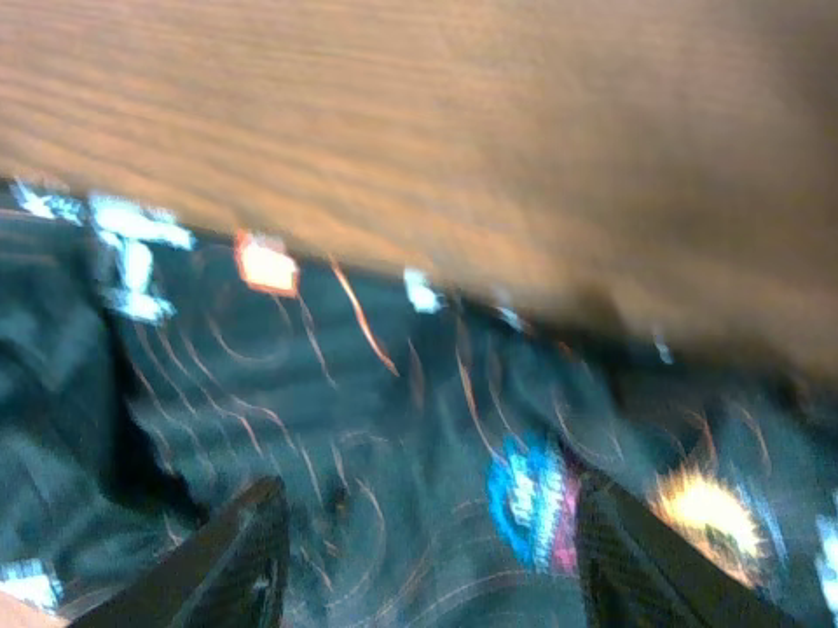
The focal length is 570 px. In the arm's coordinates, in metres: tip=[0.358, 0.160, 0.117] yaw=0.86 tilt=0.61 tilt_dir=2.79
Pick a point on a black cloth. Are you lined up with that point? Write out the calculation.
Black cloth: pixel (89, 419)
Where the gripper would land if lowered straight down: (504, 449)
Offset right in the image ≈ -0.176 m
Offset up in the image ≈ 0.007 m
Image right, in the arm's axes = (cos(yaw), sin(yaw)) = (cos(0.86), sin(0.86)) = (0.652, 0.758)
Image up, in the arm's axes = (-sin(yaw), cos(yaw)) = (-0.758, 0.652)
Move = offset right · image right + offset up · image up = -0.176 · (0.652, 0.758) + 0.007 · (-0.758, 0.652) = (-0.120, -0.129) m
New position = tip + move = (0.358, 0.160) + (-0.120, -0.129) = (0.238, 0.031) m
Distance to move = √((-0.120)² + (-0.129)²) = 0.176 m
Lined up (within 0.02 m)? 0.176 ≥ 0.02, so no
